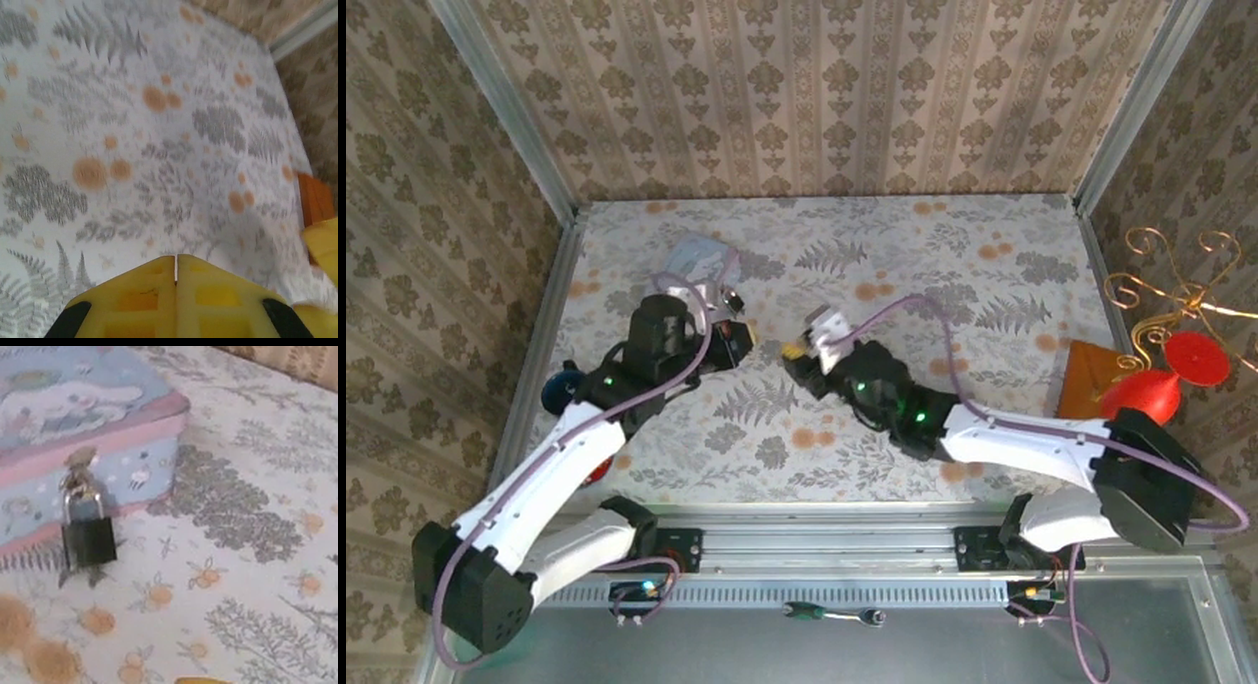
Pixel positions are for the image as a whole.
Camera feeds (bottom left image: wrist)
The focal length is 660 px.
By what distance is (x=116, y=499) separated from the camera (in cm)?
44.1

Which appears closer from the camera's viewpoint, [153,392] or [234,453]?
[153,392]

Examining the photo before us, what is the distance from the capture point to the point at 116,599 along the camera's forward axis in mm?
400

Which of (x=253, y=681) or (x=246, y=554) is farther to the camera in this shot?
(x=246, y=554)

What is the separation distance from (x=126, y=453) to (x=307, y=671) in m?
0.162

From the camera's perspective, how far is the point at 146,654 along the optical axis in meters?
0.375

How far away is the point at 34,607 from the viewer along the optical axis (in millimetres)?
385

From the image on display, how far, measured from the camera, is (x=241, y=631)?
15.71 inches

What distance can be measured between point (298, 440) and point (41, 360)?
0.728ft

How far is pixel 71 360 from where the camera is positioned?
45.7cm

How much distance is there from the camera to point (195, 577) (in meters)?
0.423

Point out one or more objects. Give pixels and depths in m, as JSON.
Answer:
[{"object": "pastel cartoon tin", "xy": [32, 435], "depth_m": 0.386}, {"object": "padlock", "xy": [84, 534], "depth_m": 0.408}]

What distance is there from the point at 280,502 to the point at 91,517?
0.148m

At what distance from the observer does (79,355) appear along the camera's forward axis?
0.462 m

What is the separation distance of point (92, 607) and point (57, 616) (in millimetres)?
22

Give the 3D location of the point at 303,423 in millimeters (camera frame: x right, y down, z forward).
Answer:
(109, -77, 572)

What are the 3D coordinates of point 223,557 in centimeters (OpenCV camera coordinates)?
(3.3, 2.7, 44.0)
